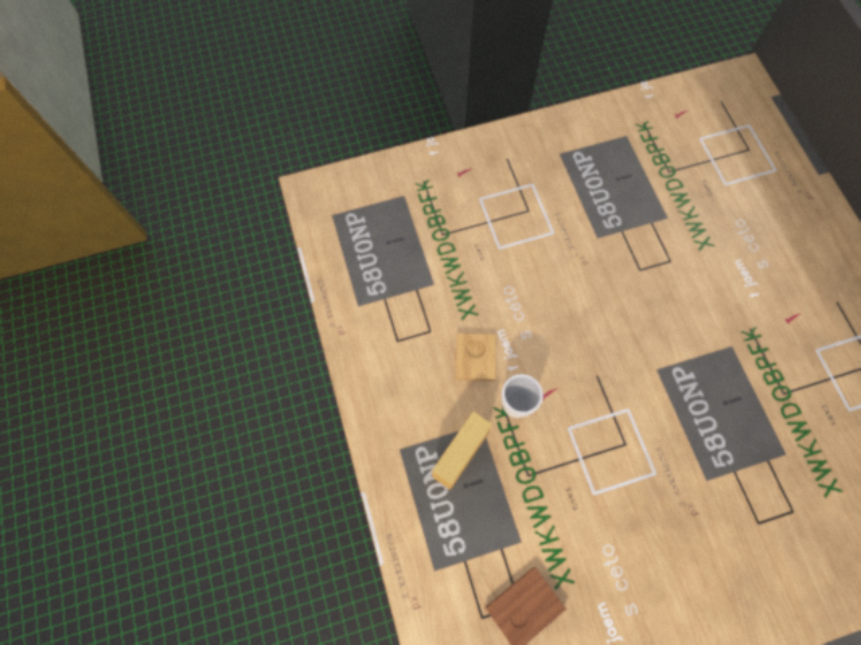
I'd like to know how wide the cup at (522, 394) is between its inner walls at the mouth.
5 centimetres
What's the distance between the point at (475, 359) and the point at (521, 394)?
8 centimetres
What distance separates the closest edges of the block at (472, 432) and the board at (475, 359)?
6 centimetres
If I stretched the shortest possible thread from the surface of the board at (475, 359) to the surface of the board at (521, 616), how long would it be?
25 centimetres
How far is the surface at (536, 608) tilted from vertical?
90°
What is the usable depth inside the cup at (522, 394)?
6 centimetres
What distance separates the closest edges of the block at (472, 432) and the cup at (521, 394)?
3 centimetres
